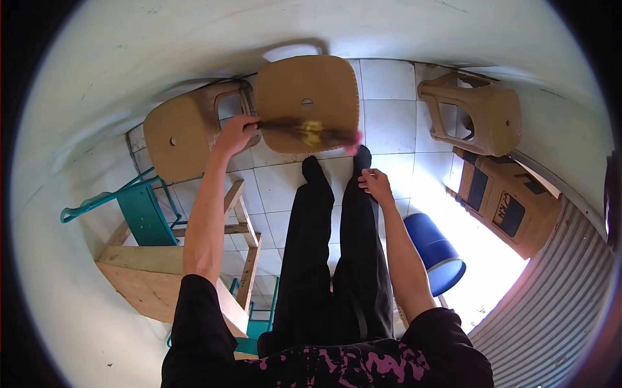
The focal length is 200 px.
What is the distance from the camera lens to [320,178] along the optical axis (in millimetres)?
1006

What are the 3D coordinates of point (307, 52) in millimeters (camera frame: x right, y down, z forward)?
(-34, -548, 576)

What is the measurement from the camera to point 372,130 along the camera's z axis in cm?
93.3

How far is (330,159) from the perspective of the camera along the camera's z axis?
1.037 m

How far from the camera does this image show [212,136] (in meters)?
0.504

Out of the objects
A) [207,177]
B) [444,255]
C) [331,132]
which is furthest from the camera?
[444,255]

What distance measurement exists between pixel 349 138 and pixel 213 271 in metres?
0.448

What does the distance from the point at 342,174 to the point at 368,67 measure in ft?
1.899

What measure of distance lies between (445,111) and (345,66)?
805 mm

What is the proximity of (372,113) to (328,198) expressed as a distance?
0.479 m

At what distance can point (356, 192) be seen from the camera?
0.939 meters

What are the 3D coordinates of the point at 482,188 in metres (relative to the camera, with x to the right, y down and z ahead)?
(0.860, -0.071, 0.763)

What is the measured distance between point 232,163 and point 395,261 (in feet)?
3.172

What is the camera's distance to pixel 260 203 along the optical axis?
3.754 ft

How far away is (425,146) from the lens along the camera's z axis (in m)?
0.971

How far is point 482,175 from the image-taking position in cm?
75.3

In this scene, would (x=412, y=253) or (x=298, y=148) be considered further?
(x=298, y=148)

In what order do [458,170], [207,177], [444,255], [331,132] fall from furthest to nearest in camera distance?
[458,170] > [444,255] > [331,132] > [207,177]

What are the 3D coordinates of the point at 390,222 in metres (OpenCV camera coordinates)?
(0.178, 0.051, 0.456)

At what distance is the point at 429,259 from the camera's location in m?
0.863

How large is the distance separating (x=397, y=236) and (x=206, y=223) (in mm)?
388

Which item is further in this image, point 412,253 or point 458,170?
point 458,170

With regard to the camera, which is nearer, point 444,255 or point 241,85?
point 241,85
